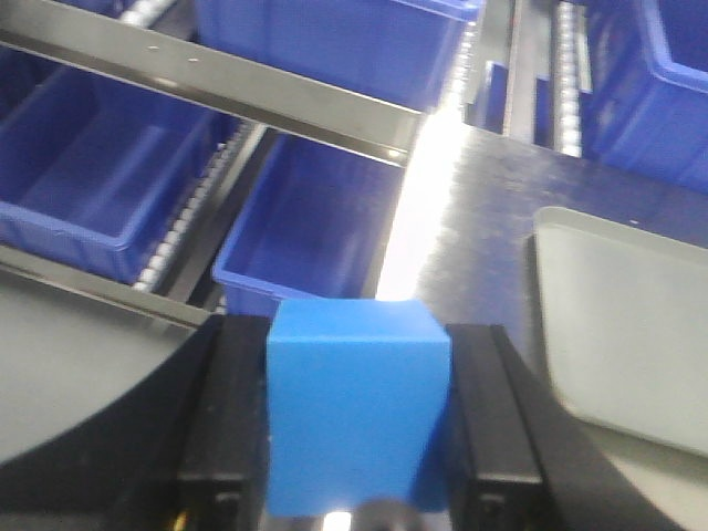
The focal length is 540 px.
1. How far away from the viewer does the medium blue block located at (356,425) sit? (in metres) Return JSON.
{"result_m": 0.102}
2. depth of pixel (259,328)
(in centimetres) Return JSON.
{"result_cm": 11.0}
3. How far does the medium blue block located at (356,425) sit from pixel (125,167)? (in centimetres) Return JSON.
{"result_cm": 140.4}
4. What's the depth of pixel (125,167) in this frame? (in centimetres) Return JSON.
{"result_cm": 137.9}
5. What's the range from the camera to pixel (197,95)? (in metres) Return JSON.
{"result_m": 0.785}
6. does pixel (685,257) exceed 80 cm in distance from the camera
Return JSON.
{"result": false}
